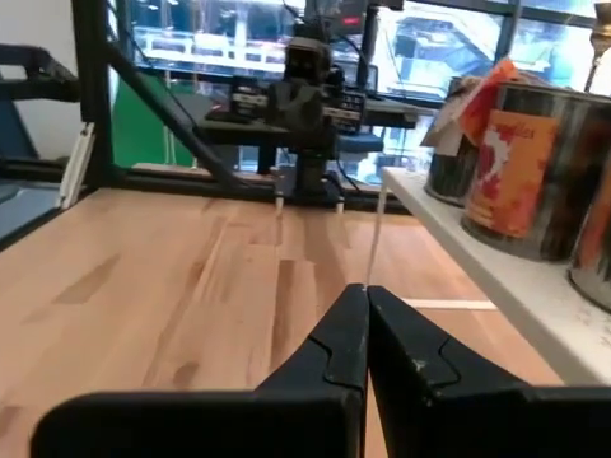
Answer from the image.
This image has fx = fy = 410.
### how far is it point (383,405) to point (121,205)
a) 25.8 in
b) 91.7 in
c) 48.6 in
a) 25.8 in

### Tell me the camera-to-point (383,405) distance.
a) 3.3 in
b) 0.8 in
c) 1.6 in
a) 3.3 in

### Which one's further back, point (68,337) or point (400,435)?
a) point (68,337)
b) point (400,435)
a) point (68,337)

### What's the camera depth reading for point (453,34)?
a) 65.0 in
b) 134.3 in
b) 134.3 in

